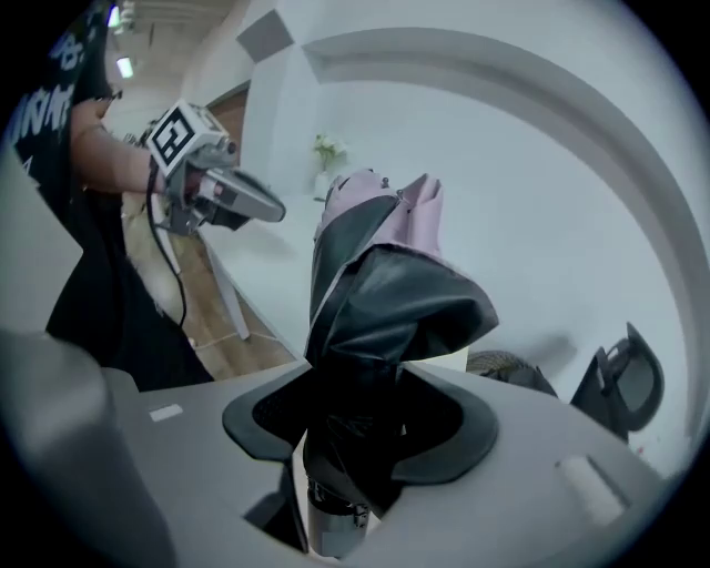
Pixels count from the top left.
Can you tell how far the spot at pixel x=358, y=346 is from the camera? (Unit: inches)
That's 3.5 in.
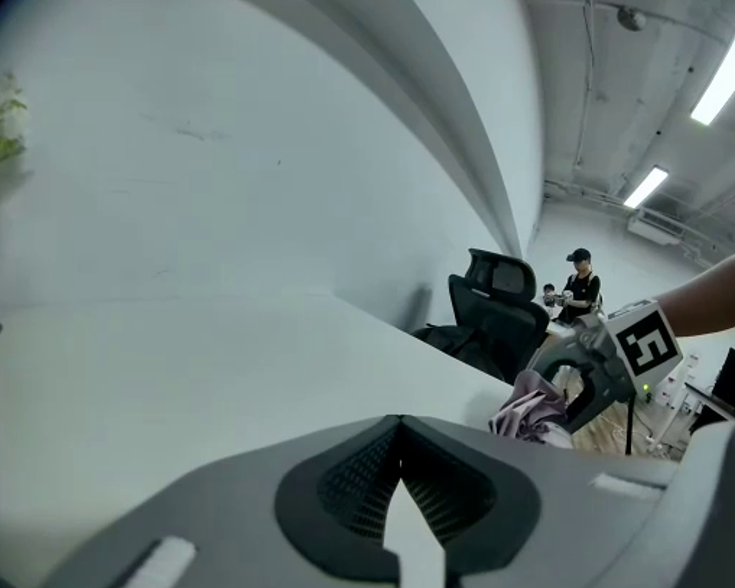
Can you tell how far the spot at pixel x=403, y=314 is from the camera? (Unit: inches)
That's 37.7 in.
